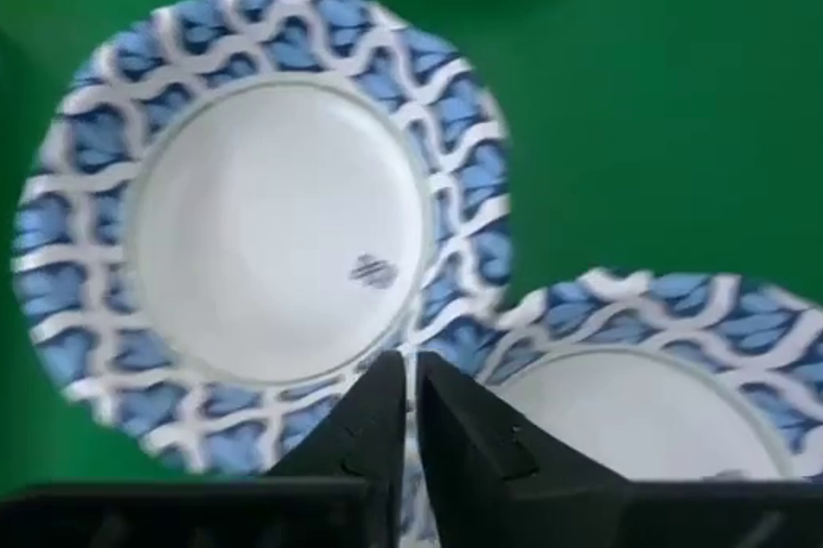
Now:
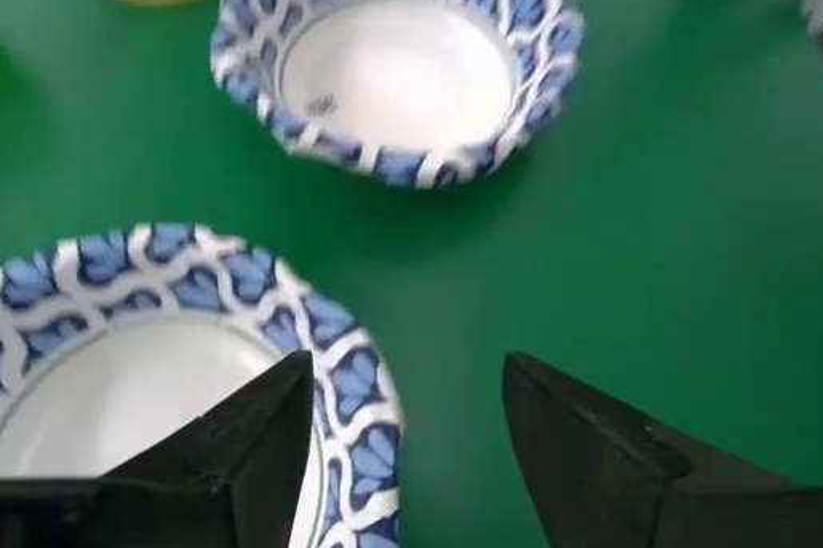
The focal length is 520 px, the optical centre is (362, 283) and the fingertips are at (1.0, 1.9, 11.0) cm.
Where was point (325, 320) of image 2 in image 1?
[423, 52]
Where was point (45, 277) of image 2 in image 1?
[151, 43]
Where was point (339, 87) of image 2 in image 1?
out of view
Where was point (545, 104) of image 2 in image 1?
out of view
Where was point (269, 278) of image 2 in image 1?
[363, 20]
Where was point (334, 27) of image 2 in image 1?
out of view
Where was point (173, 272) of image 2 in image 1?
[267, 28]
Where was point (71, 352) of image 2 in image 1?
[183, 122]
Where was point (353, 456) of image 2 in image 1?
[462, 178]
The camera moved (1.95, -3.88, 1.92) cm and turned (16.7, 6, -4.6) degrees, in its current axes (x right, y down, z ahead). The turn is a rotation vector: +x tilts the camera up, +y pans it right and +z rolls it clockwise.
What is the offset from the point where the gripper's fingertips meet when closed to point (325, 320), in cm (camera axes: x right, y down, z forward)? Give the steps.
Same point in image 1: (423, 52)
Lens distortion: small
With the camera's turn undone = (423, 52) rotated by (-16.7, -6, 4.6) degrees = (376, 221)
Parallax in y = 221 − 320 = -99 px
Pixels from centre = 221 − 283 = -62 px
Depth = (focal length × move down − pixels from centre × move ahead) ÷ parallax = (520 × (-3.88) − (-62) × 1.92) ÷ (-99) = (-2017.6 − (-119.04)) ÷ (-99) = -1898.56 ÷ (-99) = 19.2 cm
Right of the camera = (x − centre x) × depth ÷ focal length = (325 − 362) × 19.2 ÷ 520 = -1.4 cm
Down from the camera = (y − centre y) × depth ÷ focal length = (320 − 283) × 19.2 ÷ 520 = 1.4 cm
From the fingertips = (right, down, depth) − fingertips = (-1.4, 1.4, 19.2) − (1.0, 1.9, 11.0) = (-2.4, -0.5, 8.2) cm
Would closing now pinch that exact spot? no
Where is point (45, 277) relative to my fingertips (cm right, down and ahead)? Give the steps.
Same point in image 1: (151, 43)
Lens distortion: small
With the camera's turn undone = (151, 43) rotated by (-16.7, -6, 4.6) degrees = (121, 186)
Parallax in y = 186 − 277 = -91 px
Pixels from centre = 186 − 283 = -97 px
Depth = (focal length × move down − pixels from centre × move ahead) ÷ parallax = (520 × (-3.88) − (-97) × 1.92) ÷ (-91) = (-2017.6 − (-186.24)) ÷ (-91) = -1831.36 ÷ (-91) = 20.1 cm
Right of the camera ≈ -12.4 cm
Down from the camera ≈ -0.2 cm
From the fingertips = (right, down, depth) − fingertips = (-12.4, -0.2, 20.1) − (1.0, 1.9, 11.0) = (-13.4, -2.1, 9.1) cm
Would closing now pinch that exact spot? no
